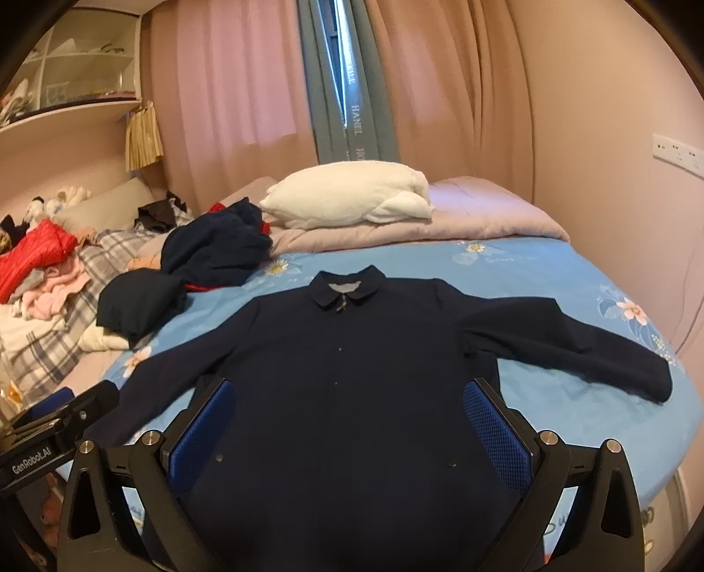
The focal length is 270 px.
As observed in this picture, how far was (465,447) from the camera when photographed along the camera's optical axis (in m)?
0.27

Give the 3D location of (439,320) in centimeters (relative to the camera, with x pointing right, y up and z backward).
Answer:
(15.3, -3.1, -45.7)

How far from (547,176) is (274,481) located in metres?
1.75

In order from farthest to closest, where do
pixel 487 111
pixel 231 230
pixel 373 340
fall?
pixel 487 111, pixel 231 230, pixel 373 340

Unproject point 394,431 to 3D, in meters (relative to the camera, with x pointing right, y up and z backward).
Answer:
(0.055, -0.162, -0.315)

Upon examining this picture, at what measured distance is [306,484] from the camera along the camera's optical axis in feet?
0.87

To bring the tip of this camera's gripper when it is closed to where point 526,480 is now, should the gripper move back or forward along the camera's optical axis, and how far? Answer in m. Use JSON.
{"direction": "back", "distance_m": 0.072}

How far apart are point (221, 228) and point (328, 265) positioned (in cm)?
33.6

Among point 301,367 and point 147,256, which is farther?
point 147,256

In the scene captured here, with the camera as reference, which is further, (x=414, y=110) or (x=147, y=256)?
(x=414, y=110)

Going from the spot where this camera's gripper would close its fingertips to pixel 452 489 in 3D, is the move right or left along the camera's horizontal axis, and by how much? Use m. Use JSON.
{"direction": "right", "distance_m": 0.111}

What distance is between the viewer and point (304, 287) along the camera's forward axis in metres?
0.65

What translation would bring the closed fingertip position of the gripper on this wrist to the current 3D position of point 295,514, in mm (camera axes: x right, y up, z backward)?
(-63, -197, -100)

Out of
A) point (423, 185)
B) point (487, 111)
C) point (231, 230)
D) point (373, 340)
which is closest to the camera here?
point (373, 340)

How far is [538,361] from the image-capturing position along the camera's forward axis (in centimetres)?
34.7

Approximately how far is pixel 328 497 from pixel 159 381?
38.8 cm

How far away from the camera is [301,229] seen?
852 mm

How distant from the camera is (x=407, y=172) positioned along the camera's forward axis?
775mm

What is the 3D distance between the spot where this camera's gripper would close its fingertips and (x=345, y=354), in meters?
0.32

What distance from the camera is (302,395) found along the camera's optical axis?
0.39m

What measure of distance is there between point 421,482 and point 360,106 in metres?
1.52

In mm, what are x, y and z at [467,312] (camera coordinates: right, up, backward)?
(203, -17, -449)

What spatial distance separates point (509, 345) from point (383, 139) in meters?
1.29

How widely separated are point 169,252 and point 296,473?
75.4cm

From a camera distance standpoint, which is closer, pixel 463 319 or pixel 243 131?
pixel 463 319

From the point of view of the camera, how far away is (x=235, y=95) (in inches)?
43.36

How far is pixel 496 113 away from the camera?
1.08m
